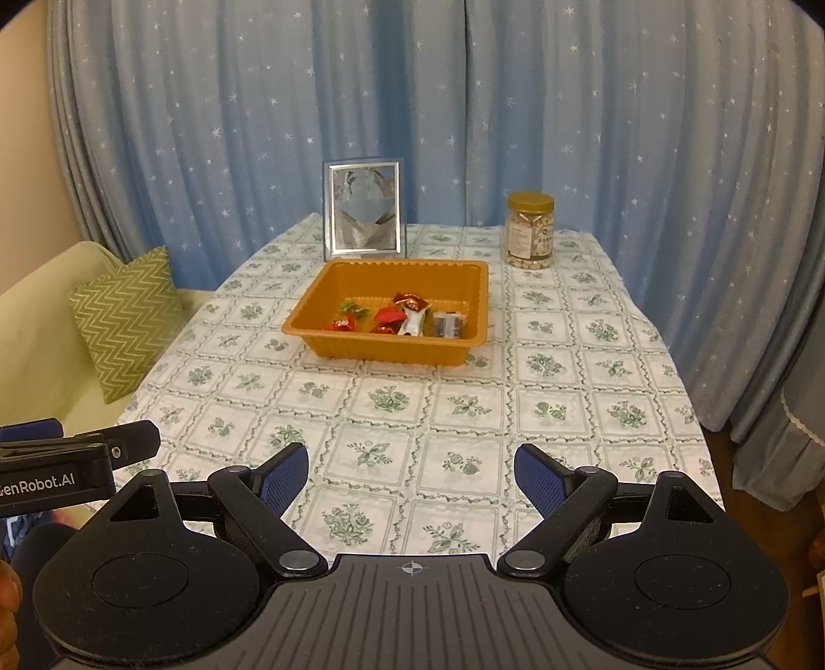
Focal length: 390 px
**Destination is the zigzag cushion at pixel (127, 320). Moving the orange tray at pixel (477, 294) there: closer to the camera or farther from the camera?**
farther

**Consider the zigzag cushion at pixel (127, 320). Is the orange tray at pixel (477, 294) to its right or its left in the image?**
right

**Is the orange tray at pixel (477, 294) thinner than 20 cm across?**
no

